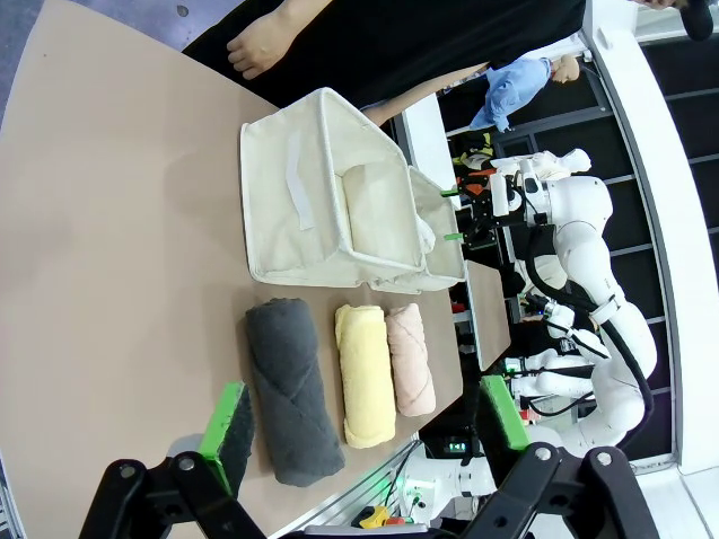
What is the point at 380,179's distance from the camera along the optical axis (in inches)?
27.54

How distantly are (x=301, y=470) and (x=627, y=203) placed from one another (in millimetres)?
4659

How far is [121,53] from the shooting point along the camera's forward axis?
346 millimetres

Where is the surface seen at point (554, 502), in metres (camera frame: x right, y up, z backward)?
(0.054, -0.064, -0.091)

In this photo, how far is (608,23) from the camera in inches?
136.17

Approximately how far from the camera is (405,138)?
129.0 centimetres

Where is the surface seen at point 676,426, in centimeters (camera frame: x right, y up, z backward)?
(335.2, -164.5, -316.1)

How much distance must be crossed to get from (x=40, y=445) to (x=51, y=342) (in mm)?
82

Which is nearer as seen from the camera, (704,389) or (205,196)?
(205,196)

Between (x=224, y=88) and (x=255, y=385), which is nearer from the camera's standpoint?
(x=255, y=385)

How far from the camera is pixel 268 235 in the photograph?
48.6cm

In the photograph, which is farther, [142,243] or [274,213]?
[274,213]

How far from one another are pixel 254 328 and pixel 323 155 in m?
0.207

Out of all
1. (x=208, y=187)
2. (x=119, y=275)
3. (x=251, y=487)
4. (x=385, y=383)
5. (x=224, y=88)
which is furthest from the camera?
(x=385, y=383)

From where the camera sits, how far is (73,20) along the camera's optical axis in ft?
0.944

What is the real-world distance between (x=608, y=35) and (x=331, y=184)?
5192mm

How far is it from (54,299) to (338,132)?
1.439 feet

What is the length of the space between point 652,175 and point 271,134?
4.462 metres

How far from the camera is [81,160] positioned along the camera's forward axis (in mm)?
300

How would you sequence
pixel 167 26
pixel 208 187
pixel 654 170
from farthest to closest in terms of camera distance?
pixel 654 170 > pixel 167 26 > pixel 208 187

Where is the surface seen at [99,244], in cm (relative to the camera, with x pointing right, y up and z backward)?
(-22.7, 2.3, -30.9)

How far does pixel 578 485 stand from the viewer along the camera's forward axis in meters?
0.087

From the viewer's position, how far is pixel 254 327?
431 mm
